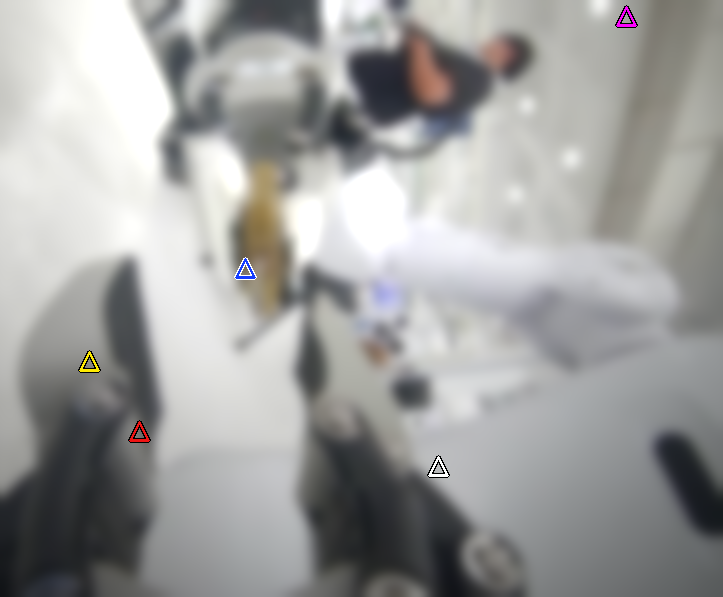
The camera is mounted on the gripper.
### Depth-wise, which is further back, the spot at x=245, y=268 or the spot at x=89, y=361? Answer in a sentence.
It would be the spot at x=245, y=268.

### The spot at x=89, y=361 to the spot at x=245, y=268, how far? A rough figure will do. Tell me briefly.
Best guess: 71 millimetres.

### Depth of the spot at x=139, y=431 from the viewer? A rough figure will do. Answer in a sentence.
It's 81 millimetres away.

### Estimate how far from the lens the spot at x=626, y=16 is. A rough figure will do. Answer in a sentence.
That's 4902 millimetres.

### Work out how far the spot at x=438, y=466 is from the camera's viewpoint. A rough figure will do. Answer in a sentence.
I'd estimate 417 millimetres.

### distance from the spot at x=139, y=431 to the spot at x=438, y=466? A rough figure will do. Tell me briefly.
approx 371 millimetres

